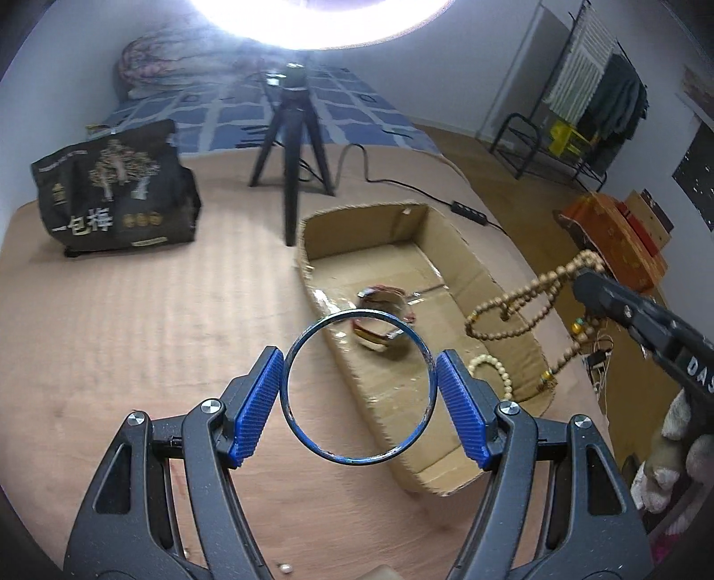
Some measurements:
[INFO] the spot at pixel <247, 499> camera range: 15.1cm
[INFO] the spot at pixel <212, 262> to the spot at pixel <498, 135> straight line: 194.0cm
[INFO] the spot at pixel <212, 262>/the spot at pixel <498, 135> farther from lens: The spot at pixel <498, 135>
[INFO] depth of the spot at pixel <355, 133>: 55.7cm
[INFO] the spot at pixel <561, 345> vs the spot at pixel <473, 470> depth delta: 16.3cm
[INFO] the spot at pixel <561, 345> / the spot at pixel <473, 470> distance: 27.3cm
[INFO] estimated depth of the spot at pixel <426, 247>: 33.4cm
